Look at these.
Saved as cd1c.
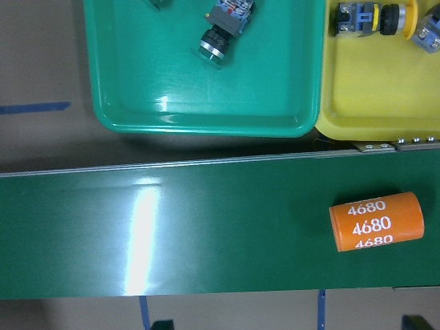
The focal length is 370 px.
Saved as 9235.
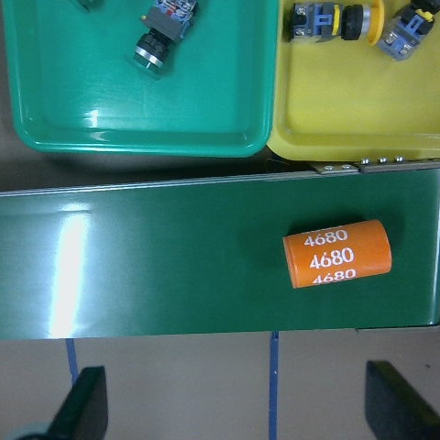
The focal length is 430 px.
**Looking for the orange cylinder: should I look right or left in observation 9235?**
Right.

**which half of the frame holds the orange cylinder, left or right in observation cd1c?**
Right.

